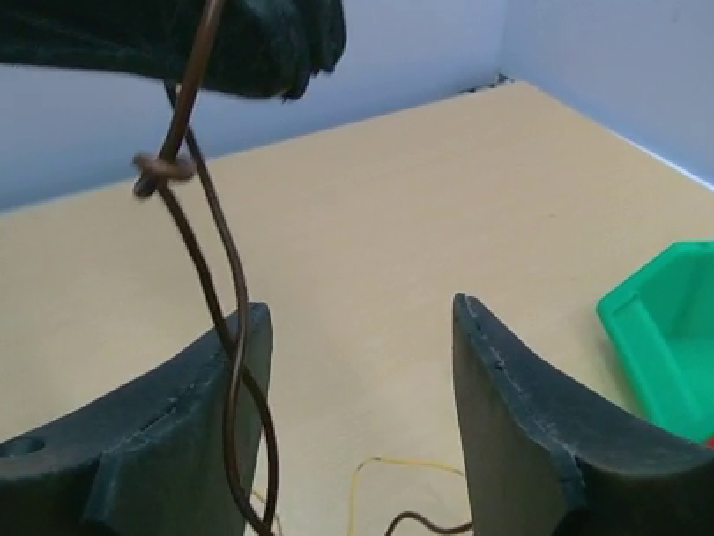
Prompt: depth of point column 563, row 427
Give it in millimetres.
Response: 81

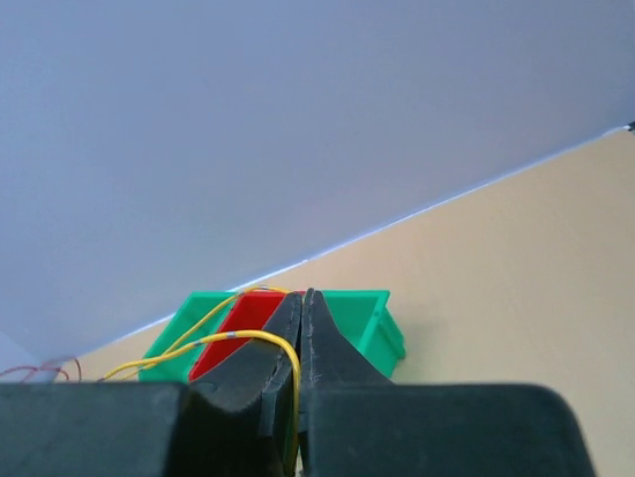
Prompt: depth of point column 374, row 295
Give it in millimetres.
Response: 506

